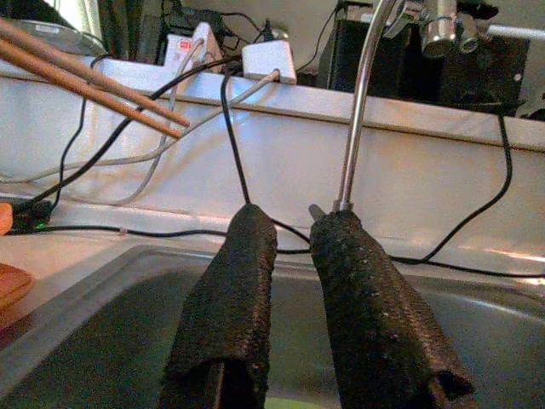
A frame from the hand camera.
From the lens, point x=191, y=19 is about 51.1 cm away.
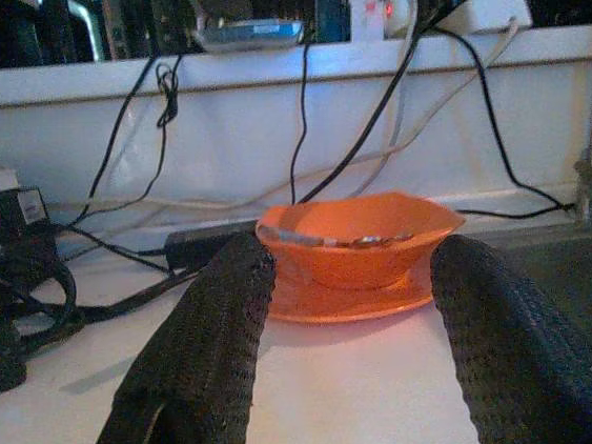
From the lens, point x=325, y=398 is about 24.6 cm away.
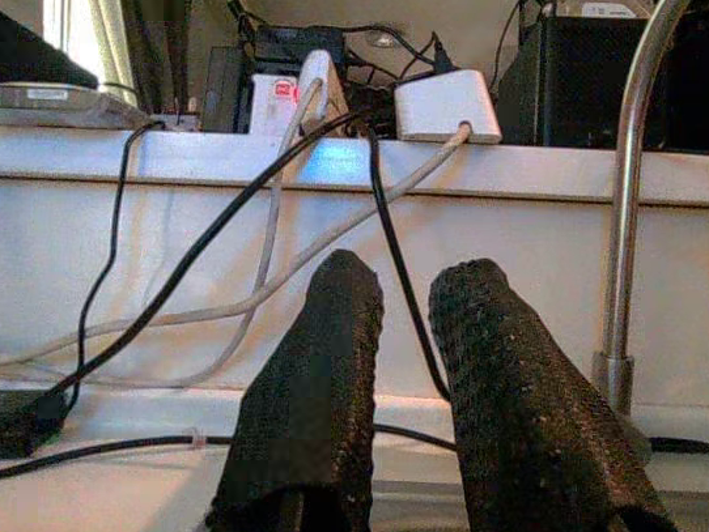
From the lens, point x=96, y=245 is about 41.2 cm away.
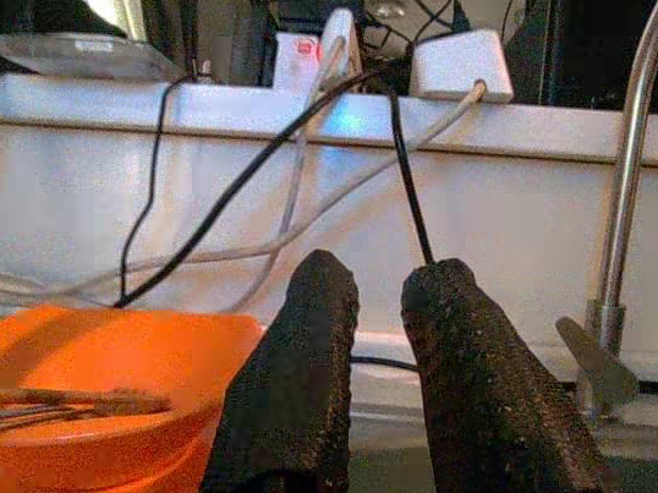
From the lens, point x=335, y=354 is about 7.0 cm away.
